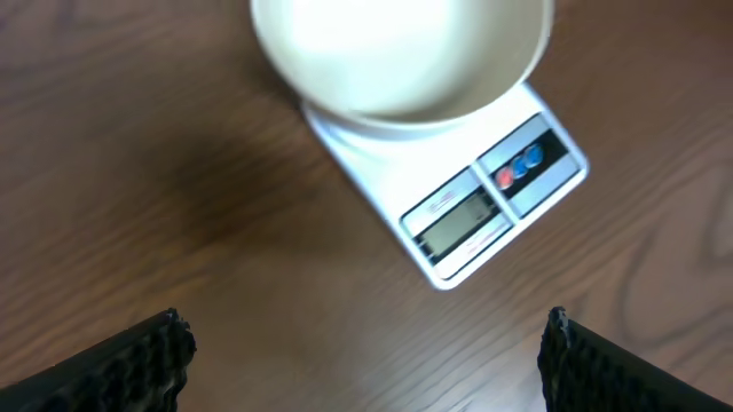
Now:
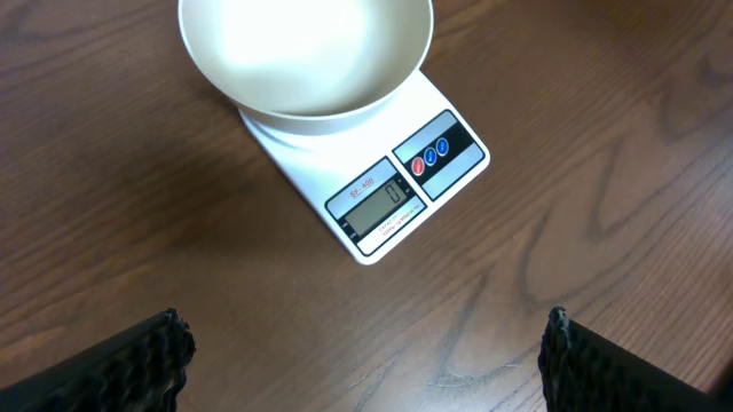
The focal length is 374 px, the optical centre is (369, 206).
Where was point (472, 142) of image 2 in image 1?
[567, 151]
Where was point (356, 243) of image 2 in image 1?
[434, 265]
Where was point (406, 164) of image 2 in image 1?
[491, 175]
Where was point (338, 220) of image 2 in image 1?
[414, 238]
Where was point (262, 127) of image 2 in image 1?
[329, 126]
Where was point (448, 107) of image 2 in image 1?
[542, 109]
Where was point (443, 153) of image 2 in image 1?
[534, 164]
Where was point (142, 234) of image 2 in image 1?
[198, 242]
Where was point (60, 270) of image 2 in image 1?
[113, 279]
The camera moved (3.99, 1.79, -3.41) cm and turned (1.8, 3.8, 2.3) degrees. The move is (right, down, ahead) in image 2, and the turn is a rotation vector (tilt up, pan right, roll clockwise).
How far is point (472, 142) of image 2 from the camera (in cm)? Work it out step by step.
Same point in image 1: (567, 151)
Lens distortion: small
Corrected for the turn = (567, 151) rotated by (-1.8, -3.8, -2.3) degrees = (533, 157)
Parallax in x = 533 - 472 = 61 px
Pixels from centre = 533 - 369 = 164 px
Depth = (focal length * move right - pixels from centre * move ahead) / parallax = (374 * 3.99 - 164 * (-3.41)) / 61 = (1492.26 - (-559.24)) / 61 = 2051.5 / 61 = 33.6 cm
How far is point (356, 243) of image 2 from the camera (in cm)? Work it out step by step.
Same point in image 1: (434, 265)
Lens distortion: small
Corrected for the turn = (434, 265) rotated by (-1.8, -3.8, -2.3) degrees = (412, 274)
Parallax in x = 412 - 356 = 56 px
Pixels from centre = 412 - 369 = 43 px
Depth = (focal length * move right - pixels from centre * move ahead) / parallax = (374 * 3.99 - 43 * (-3.41)) / 56 = (1492.26 - (-146.63)) / 56 = 1638.89 / 56 = 29.3 cm
